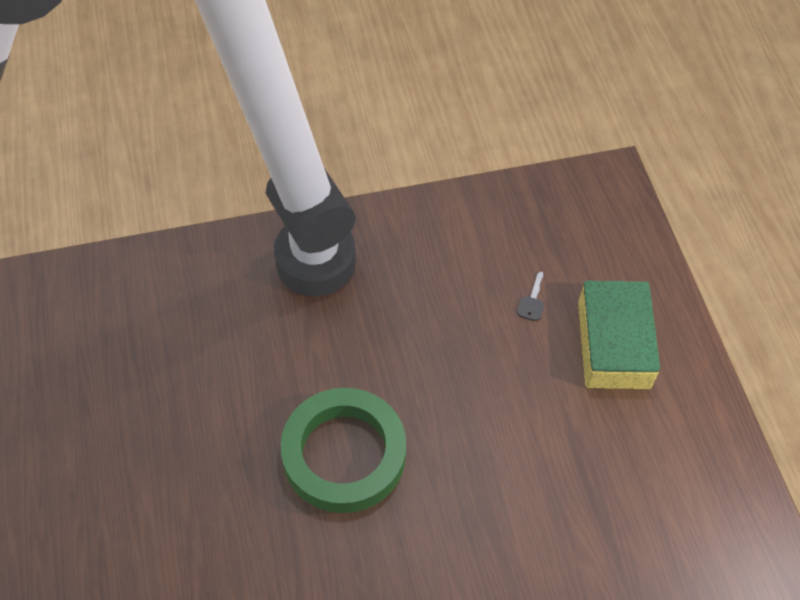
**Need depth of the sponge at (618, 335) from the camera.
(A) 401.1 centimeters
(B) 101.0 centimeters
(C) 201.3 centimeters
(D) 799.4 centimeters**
(B) 101.0 centimeters

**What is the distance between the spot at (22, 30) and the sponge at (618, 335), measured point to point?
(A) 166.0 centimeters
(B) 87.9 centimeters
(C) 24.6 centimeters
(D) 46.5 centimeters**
(A) 166.0 centimeters

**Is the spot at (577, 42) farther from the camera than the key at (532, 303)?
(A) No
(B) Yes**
(B) Yes

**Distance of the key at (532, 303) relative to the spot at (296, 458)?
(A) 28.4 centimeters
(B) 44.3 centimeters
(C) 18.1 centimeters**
(A) 28.4 centimeters

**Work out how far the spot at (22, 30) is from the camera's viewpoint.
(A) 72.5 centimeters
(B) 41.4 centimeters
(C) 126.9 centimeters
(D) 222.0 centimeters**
(D) 222.0 centimeters

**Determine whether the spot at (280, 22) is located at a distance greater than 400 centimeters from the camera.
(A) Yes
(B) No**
(B) No

